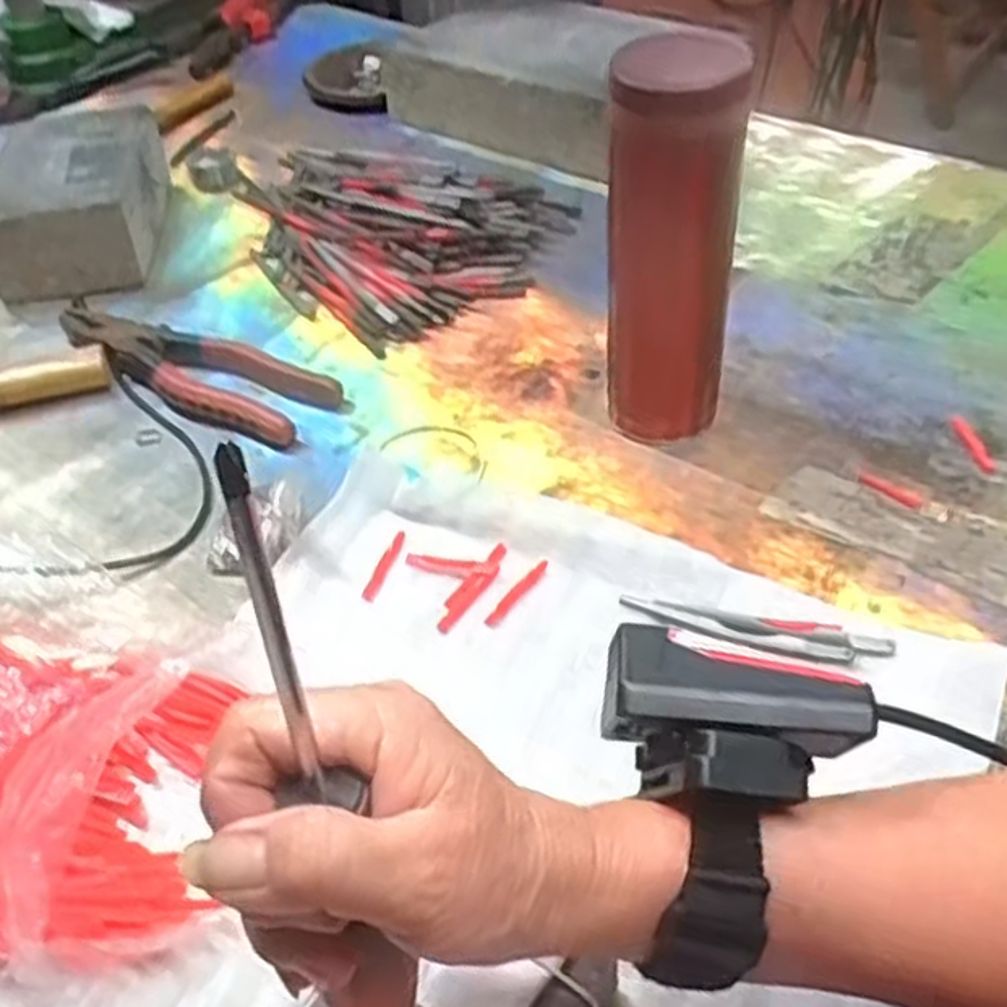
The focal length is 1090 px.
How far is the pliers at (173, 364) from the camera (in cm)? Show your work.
Edges: (63, 312), (339, 410)
True span across the view ≈ 17.2 cm
Apparent span = √((339 − 63)² + (410 − 312)²) = 293 px
Depth = focal length × true span / apparent span = 1090 × 17.2 / 293 = 64.0 cm
